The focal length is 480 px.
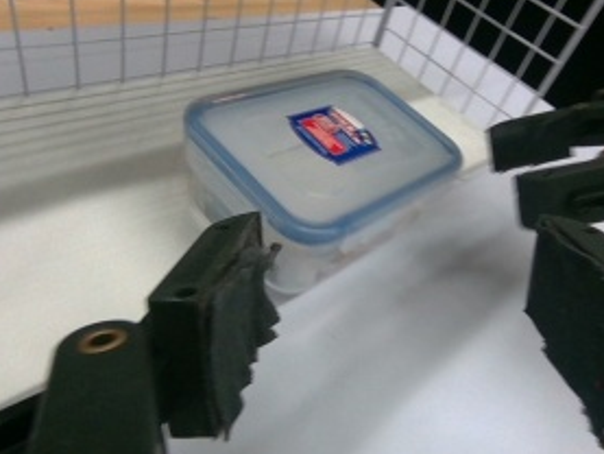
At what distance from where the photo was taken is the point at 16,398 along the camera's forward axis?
0.167 m

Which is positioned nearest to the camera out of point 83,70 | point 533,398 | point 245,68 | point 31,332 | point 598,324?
point 598,324

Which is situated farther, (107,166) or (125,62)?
(125,62)

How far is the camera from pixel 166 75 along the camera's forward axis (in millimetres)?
315

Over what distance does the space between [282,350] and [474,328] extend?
10.9cm

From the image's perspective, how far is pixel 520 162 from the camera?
228 mm

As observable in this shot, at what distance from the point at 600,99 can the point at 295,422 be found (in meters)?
0.209

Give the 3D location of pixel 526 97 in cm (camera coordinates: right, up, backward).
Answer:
(24.1, 14.0, -48.5)

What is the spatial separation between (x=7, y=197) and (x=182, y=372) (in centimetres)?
19.3

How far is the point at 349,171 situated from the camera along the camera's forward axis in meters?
0.210

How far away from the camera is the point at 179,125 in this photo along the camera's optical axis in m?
0.283

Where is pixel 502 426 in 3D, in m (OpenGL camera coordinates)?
(0.095, -0.095, -0.213)

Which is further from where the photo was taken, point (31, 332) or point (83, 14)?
point (83, 14)

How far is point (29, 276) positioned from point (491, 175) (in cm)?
30.9

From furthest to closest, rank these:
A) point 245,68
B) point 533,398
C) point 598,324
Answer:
1. point 245,68
2. point 533,398
3. point 598,324

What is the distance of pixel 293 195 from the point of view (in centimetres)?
19.2

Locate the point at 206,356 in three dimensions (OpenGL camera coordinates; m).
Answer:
(-0.013, -0.018, -0.066)

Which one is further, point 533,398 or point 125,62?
point 125,62

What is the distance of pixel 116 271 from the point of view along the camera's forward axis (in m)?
0.209

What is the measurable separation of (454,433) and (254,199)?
0.137 m

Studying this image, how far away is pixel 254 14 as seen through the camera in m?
0.425

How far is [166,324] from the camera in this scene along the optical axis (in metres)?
0.065

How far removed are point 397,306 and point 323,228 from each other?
89 millimetres
